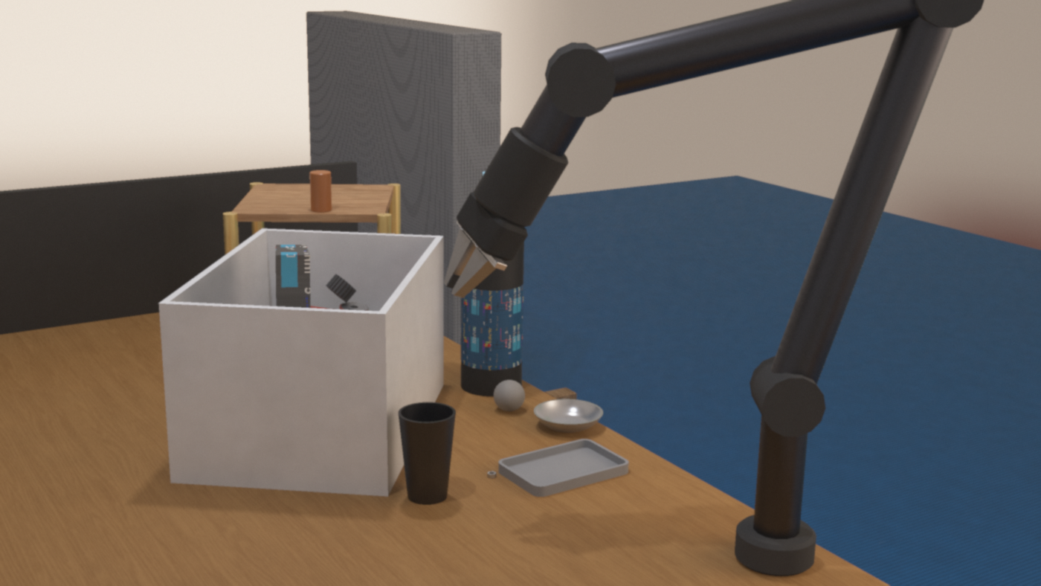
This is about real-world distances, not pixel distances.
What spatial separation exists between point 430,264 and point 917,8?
0.74 metres

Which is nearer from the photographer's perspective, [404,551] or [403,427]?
[404,551]

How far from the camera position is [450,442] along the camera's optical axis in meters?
1.43

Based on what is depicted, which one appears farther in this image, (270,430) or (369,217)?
(369,217)

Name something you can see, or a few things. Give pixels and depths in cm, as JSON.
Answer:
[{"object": "tray", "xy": [562, 467], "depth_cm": 153.5}, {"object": "cylinder", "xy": [320, 191], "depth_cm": 182.4}]

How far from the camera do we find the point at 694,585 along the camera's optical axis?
126.6 centimetres

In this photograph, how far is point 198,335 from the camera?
56.20 inches

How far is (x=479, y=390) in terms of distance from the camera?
1775mm

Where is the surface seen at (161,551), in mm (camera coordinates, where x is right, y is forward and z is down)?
(-375, 1319, 270)

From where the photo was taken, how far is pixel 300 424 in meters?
1.44

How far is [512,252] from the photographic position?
120.1cm

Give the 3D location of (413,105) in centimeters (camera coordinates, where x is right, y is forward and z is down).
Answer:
(-26.2, 306.8, -45.7)

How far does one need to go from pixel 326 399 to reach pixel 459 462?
0.21 metres

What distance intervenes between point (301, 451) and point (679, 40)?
64.8 centimetres

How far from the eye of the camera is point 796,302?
4.090ft

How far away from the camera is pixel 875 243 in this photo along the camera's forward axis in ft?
20.22

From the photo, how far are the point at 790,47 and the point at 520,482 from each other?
607mm
